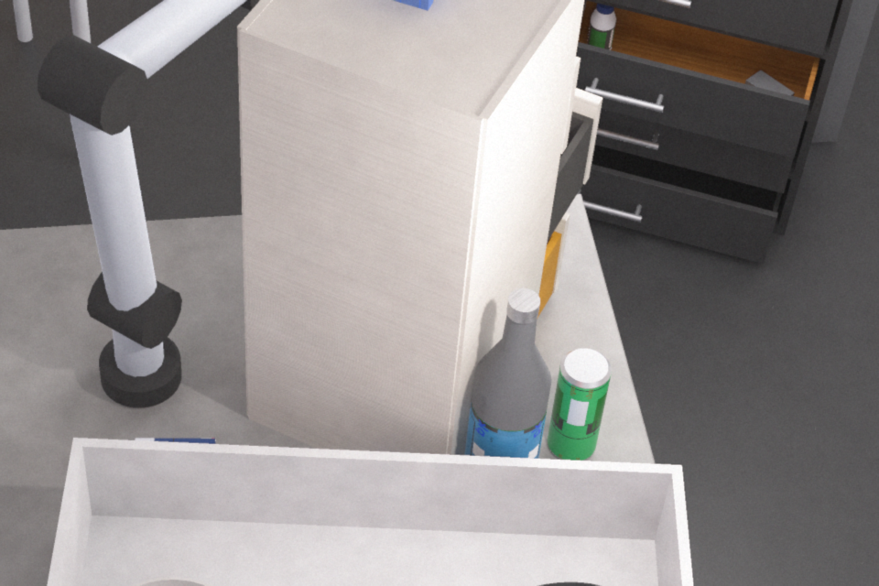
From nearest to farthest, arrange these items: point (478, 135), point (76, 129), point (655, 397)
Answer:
point (478, 135)
point (76, 129)
point (655, 397)

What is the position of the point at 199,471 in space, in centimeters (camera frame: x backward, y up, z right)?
(-183.5, -17.6, -23.8)

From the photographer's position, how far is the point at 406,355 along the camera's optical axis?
1792 millimetres

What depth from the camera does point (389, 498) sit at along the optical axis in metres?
1.866

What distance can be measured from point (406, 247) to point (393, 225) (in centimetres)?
2.6

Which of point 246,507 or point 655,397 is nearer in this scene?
point 246,507

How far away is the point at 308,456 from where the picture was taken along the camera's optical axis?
1.815 m

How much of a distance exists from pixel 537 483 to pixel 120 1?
2113 millimetres

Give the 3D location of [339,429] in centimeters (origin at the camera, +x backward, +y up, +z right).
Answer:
(-192.9, -14.3, -10.4)

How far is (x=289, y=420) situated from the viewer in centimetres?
195.9

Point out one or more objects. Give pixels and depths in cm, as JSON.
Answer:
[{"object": "can", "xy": [579, 404], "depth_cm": 190.2}]

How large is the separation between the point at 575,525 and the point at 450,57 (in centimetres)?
55.6

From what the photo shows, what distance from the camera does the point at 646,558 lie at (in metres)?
1.901

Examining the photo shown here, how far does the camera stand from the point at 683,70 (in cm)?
301.0

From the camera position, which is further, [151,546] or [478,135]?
[151,546]

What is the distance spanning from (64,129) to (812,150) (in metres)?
1.403

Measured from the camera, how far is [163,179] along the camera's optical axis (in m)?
3.351

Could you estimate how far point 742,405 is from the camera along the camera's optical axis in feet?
10.120
